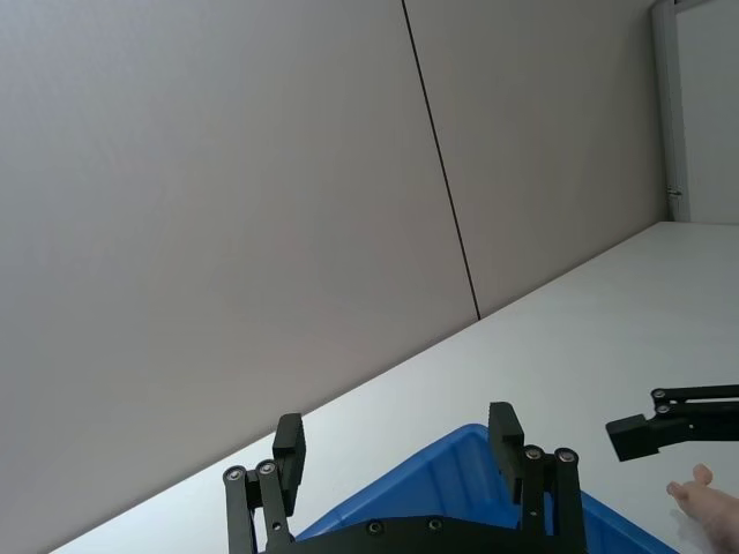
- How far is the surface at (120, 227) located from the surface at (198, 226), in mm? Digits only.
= 73
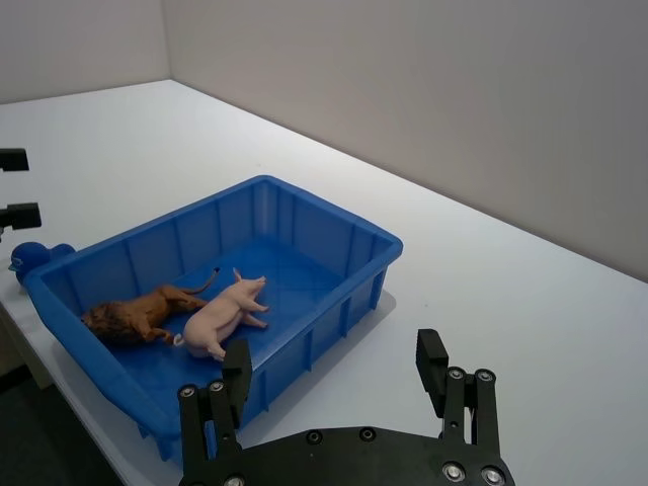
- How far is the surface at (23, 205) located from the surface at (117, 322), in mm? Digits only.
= 112
